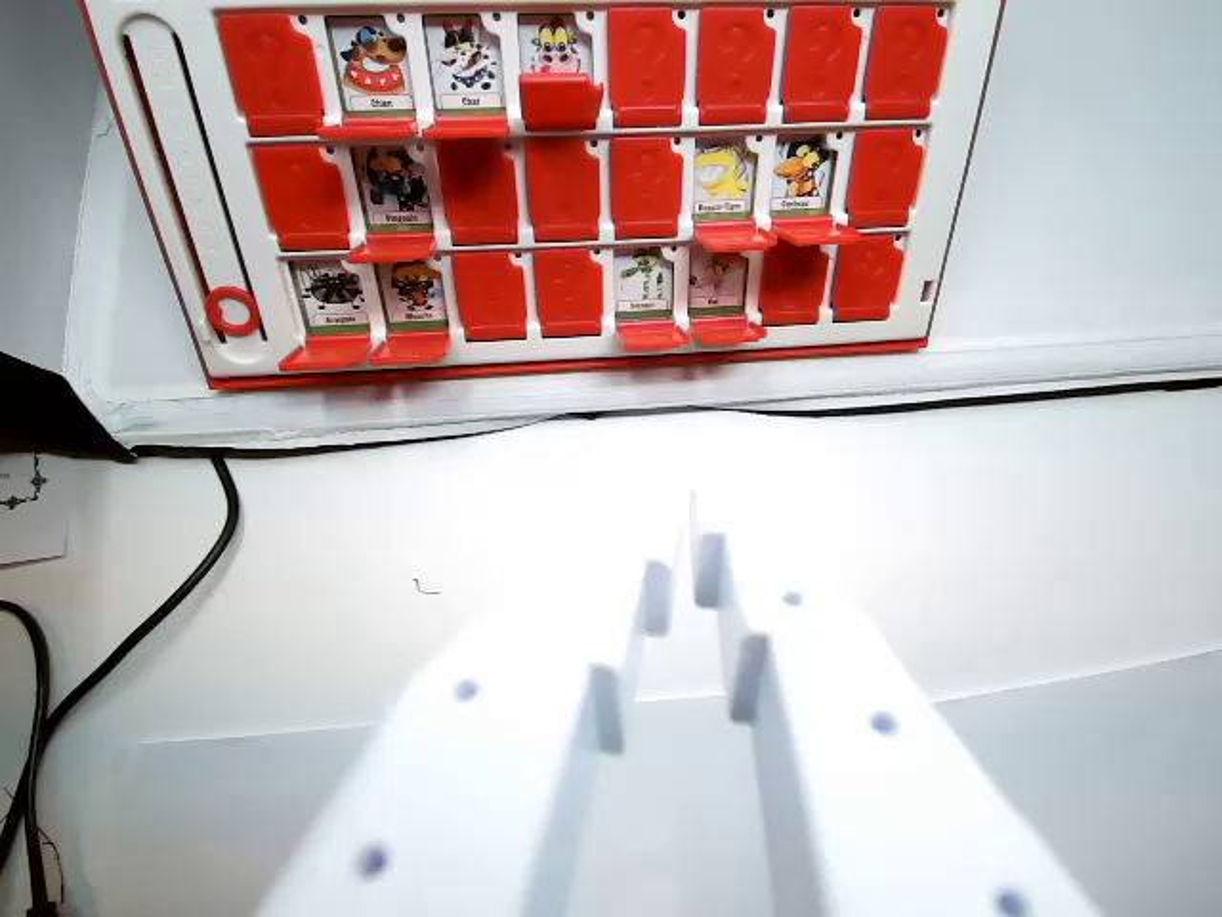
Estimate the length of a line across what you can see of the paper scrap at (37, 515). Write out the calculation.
Actual size ≈ 4.5 cm
Opposite edges: (37, 457), (37, 562)
Apparent size = 562 − 457 = 105 px
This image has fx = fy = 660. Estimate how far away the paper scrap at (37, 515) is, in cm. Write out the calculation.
Depth = focal length × actual size ÷ apparent size = 660 × 4.5 ÷ 105 = 28.3 cm
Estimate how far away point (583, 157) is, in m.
0.25
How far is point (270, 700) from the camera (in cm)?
25.9
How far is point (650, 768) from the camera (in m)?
0.26
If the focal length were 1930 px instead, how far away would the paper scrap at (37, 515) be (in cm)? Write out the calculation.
Depth = focal length × actual size ÷ apparent size = 1930 × 4.5 ÷ 105 = 82.7 cm
